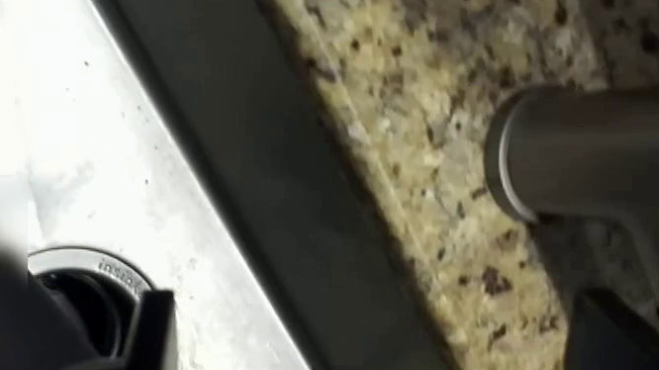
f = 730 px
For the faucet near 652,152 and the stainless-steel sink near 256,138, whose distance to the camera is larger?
stainless-steel sink
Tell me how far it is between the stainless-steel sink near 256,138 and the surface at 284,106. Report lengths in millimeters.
45
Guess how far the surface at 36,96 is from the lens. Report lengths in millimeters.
370
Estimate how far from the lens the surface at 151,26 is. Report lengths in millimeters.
372
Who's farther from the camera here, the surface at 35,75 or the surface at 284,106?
surface at 35,75
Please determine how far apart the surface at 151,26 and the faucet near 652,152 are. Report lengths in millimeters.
237
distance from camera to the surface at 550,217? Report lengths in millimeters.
328
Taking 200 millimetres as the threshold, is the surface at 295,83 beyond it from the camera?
yes
